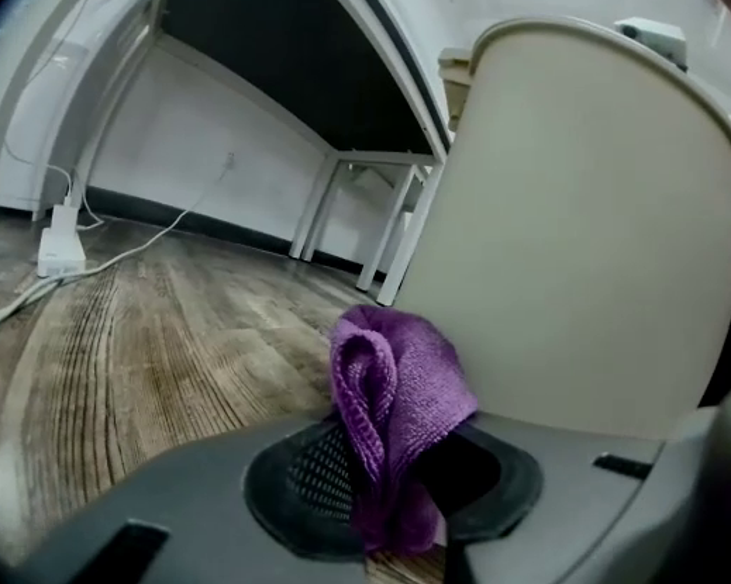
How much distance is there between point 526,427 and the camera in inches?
2.10

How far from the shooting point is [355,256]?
71.03 inches

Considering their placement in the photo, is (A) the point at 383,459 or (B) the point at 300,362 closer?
(A) the point at 383,459

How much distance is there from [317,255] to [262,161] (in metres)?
0.696

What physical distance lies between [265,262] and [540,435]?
96.2 centimetres

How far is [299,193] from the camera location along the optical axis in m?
1.212

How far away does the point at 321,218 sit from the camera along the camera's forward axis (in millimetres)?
1333

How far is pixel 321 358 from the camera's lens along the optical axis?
314 millimetres

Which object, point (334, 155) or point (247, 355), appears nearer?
point (247, 355)

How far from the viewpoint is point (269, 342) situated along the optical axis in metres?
0.298

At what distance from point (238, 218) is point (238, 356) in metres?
1.022

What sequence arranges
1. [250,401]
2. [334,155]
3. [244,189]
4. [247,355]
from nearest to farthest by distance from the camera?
[250,401] < [247,355] < [244,189] < [334,155]

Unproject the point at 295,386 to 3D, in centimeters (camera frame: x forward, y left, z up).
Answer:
(22.7, 8.2, -10.7)

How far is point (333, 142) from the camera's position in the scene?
1122 mm

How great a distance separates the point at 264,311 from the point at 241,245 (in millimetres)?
848

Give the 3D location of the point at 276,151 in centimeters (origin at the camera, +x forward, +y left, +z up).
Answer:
(99.0, 48.0, 74.3)

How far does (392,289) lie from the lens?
90.1cm
